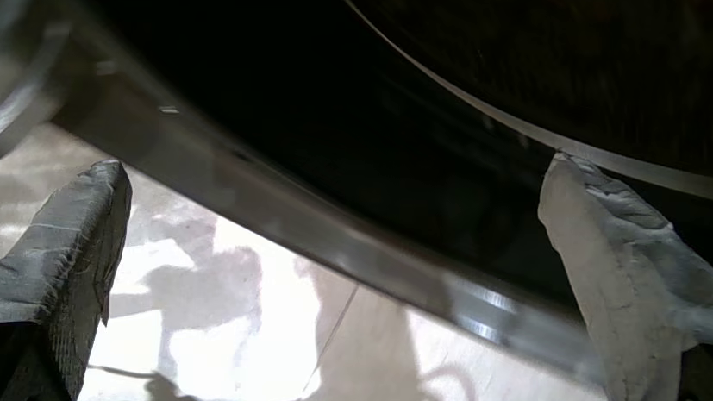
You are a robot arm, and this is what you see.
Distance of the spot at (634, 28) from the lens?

Roughly 47.9 centimeters from the viewpoint.

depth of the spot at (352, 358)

Depth: 70.4 centimeters.

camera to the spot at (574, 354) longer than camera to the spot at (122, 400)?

No

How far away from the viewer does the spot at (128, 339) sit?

68.4 centimeters, roughly.

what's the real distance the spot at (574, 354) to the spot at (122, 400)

Straight line: 54.2 centimeters.

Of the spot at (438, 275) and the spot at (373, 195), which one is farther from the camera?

The farther one is the spot at (438, 275).

